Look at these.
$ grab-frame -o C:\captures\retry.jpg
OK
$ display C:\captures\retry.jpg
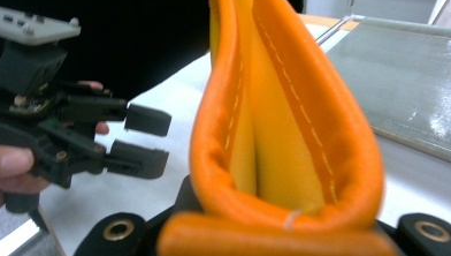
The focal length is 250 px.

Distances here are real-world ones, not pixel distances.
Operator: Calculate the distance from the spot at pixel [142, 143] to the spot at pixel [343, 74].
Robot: 281 mm
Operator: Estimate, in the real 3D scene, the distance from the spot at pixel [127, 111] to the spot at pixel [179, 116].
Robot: 109 mm
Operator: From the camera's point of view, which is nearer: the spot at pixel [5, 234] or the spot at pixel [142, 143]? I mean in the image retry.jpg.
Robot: The spot at pixel [142, 143]
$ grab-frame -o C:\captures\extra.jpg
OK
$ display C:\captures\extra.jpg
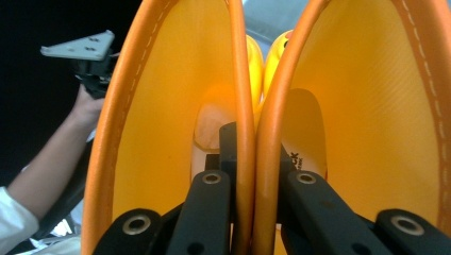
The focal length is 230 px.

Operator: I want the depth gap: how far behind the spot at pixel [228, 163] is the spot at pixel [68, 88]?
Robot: 1080 mm
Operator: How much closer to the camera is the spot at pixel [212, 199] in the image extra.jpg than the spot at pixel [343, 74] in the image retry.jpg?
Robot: 278 mm
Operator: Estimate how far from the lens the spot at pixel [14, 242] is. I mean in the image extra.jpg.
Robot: 434 mm
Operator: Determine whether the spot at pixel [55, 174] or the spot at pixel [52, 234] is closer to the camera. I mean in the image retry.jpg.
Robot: The spot at pixel [55, 174]
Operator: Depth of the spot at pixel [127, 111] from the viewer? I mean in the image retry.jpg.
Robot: 229 mm
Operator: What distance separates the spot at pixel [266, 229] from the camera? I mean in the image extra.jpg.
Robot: 71 mm
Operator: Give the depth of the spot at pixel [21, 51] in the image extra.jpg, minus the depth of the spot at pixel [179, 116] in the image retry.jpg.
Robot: 630 mm
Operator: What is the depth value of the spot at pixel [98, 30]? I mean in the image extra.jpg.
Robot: 1145 mm
